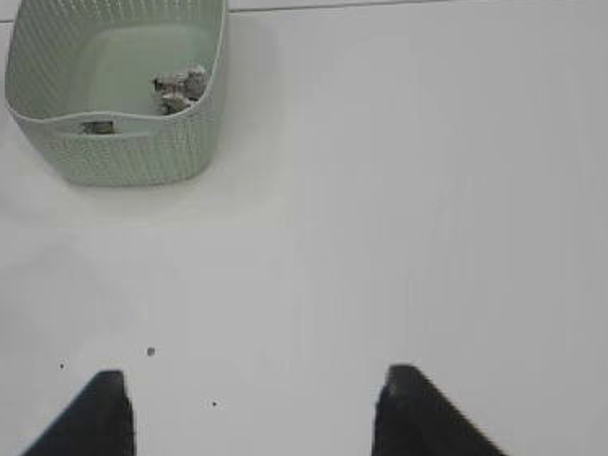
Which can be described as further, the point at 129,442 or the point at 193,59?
the point at 193,59

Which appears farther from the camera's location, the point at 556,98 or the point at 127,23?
the point at 127,23

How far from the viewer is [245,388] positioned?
52.1cm

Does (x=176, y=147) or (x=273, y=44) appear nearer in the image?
(x=176, y=147)

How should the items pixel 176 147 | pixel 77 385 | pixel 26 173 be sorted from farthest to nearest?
pixel 26 173
pixel 176 147
pixel 77 385

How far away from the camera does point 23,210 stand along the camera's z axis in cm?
60.6

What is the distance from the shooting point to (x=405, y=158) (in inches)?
24.40

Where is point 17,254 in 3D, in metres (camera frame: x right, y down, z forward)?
(-0.213, 0.020, 0.584)

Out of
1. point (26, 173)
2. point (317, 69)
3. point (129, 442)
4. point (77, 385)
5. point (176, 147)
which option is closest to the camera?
point (129, 442)

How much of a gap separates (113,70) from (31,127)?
0.505 ft

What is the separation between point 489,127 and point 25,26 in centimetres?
36.6

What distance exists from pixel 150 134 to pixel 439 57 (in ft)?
0.877

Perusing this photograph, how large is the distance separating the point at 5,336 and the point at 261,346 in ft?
0.587

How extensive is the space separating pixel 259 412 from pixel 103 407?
42.1 centimetres

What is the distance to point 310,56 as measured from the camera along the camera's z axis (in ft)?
2.247

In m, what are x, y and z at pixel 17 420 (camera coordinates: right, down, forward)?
(-0.187, 0.126, 0.514)

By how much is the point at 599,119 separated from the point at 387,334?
0.820ft

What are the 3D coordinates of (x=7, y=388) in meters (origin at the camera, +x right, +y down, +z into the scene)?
(-0.198, 0.107, 0.526)

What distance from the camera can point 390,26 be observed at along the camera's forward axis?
2.298 ft

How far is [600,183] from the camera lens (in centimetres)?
60.1

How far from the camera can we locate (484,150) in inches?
24.45

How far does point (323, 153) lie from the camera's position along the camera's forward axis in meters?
0.626

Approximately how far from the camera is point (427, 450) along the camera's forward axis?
9.2 cm
